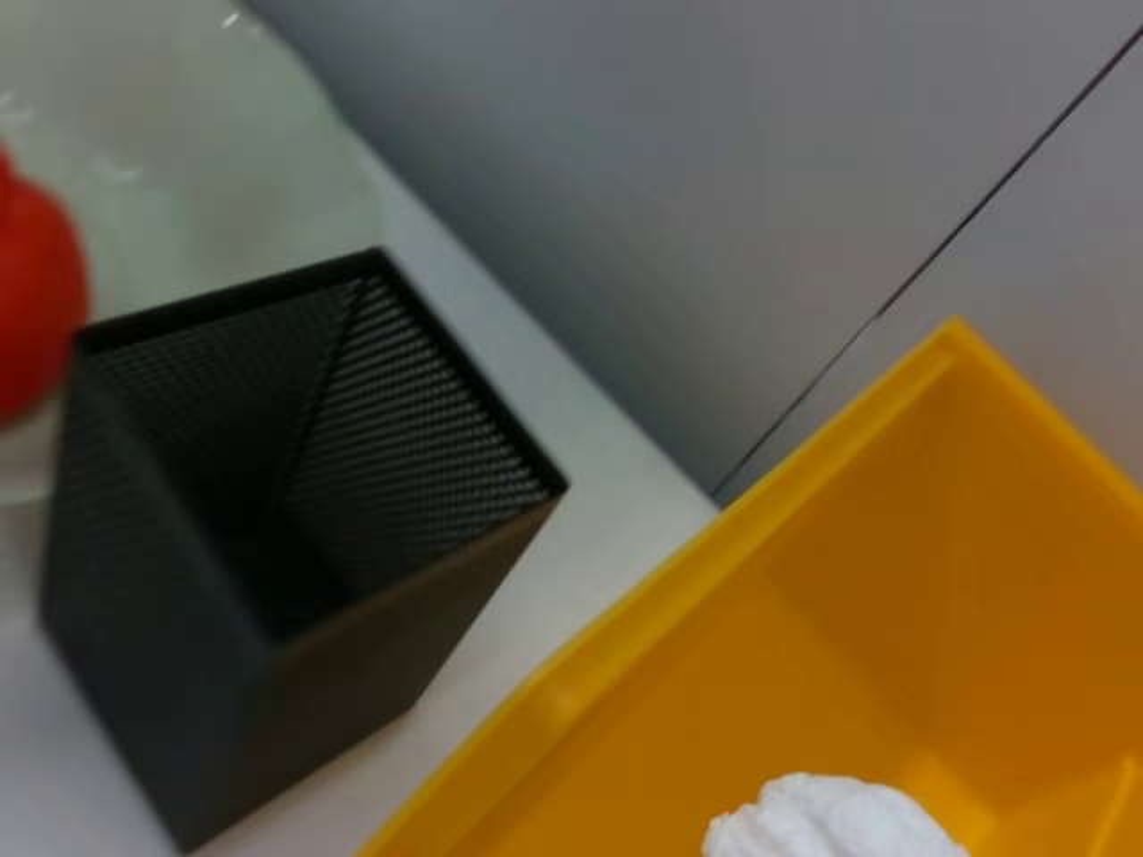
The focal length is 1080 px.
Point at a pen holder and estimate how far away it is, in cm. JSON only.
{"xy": [270, 572], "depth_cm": 30.0}
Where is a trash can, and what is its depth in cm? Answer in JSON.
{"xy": [858, 679], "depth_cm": 36.9}
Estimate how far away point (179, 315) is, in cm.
21.1
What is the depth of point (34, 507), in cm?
29.0
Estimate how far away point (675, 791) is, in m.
0.316
